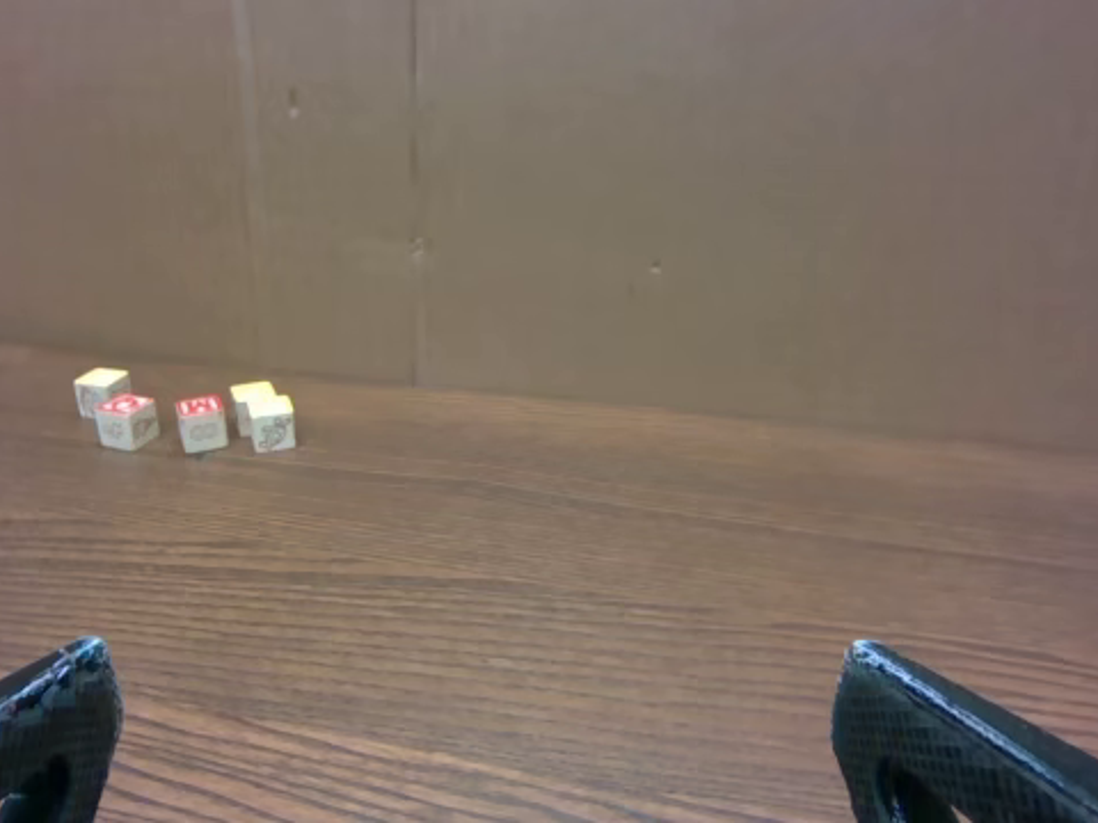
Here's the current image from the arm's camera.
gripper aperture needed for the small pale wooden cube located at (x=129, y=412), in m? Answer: I'd say 0.039m.
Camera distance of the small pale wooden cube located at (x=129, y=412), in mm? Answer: The camera is 528mm from the small pale wooden cube located at (x=129, y=412).
